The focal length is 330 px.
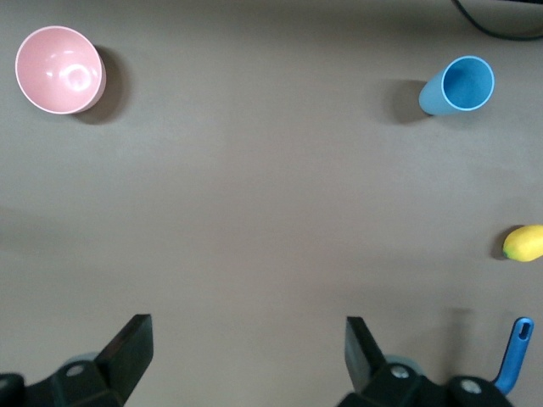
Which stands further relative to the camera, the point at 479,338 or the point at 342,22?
the point at 479,338

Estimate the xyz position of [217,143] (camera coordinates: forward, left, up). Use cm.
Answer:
(58.2, 9.9, 10.8)

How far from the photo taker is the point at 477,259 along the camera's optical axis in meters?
0.61

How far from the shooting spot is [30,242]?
1.963ft

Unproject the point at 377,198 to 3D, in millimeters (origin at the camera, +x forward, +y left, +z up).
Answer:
(594, -189, 11)

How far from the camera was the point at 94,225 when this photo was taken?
23.45 inches

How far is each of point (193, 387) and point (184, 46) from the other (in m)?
0.63

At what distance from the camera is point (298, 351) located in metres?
0.62

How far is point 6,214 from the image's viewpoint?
593 millimetres

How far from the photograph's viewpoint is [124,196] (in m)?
0.59

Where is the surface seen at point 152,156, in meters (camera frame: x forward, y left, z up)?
(0.584, 0.216, 0.086)

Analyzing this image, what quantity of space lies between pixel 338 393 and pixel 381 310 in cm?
18.4

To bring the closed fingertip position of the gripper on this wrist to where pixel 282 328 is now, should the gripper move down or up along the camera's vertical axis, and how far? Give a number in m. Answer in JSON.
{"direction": "down", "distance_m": 0.174}

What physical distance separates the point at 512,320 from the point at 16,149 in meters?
0.97

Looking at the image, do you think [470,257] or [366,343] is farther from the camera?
[470,257]

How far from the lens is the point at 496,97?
1.898 ft

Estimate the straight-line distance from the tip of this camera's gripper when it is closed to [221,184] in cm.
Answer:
44.4

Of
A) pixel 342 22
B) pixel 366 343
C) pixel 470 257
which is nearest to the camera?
pixel 366 343

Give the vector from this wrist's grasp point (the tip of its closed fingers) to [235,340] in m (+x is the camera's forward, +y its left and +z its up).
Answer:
(0.456, 0.061, -0.197)

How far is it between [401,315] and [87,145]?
65.6 centimetres

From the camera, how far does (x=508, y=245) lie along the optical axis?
0.58 meters

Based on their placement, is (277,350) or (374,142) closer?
(374,142)

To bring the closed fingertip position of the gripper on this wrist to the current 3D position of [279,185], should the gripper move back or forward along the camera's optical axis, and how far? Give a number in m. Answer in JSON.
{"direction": "forward", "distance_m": 0.427}

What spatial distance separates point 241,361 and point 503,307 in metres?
0.51

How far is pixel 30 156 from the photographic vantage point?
1.912 ft

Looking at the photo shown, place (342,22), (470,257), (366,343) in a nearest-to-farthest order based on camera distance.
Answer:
1. (366,343)
2. (342,22)
3. (470,257)

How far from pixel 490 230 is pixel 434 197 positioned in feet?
0.41
